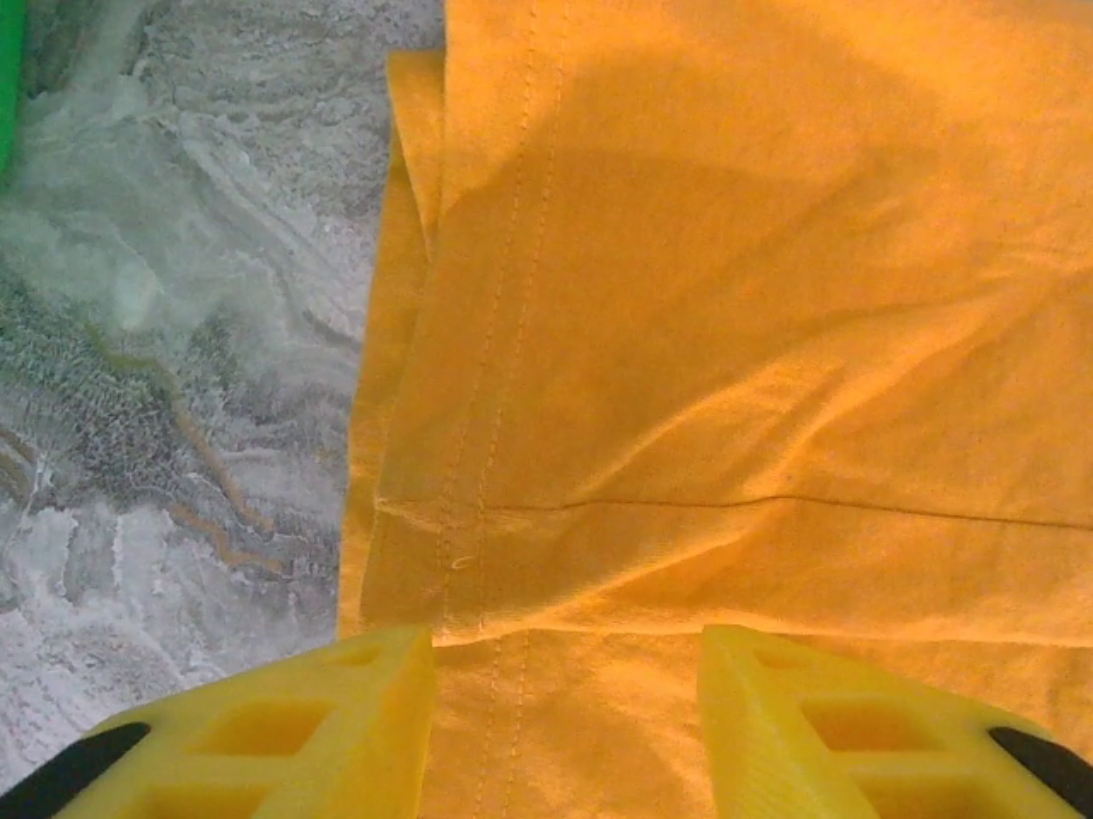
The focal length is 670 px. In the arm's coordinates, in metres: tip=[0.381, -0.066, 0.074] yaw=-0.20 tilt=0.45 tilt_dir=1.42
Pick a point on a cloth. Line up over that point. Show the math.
Cloth: pixel (730, 336)
Going straight down, the gripper lands at: (568, 604)
Offset right in the image ≈ 0.032 m
Offset up in the image ≈ 0.049 m
Image right, in the arm's axes = (cos(yaw), sin(yaw)) = (cos(-0.20), sin(-0.20)) = (0.980, -0.199)
Image up, in the arm's axes = (-sin(yaw), cos(yaw)) = (0.199, 0.980)
Move = offset right × image right + offset up × image up = 0.032 × (0.980, -0.199) + 0.049 × (0.199, 0.980) = (0.041, 0.042) m
Goal = tip + move = (0.381, -0.066) + (0.041, 0.042) = (0.422, -0.024) m
Length of the move = √(0.041² + 0.042²) = 0.059 m
Lined up already (within 0.02 m)? 0.059 ≥ 0.02, so no
